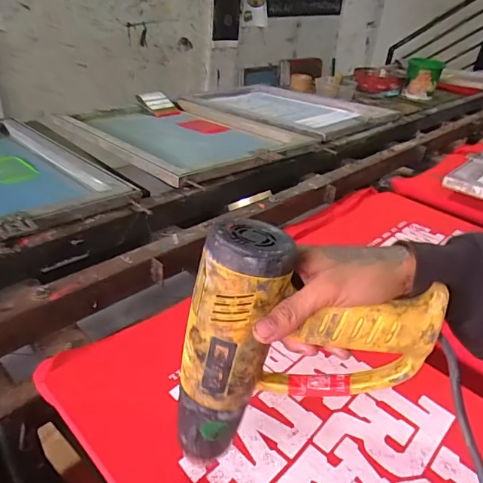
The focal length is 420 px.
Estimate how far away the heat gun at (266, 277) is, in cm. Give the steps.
Edge pixels: (184, 334), (439, 334)
Physical size ≈ 22.3 cm
Apparent size = 439 - 184 = 255 px
Distance = focal length · physical size / apparent size = 420 · 22.3 / 255 = 36.7 cm
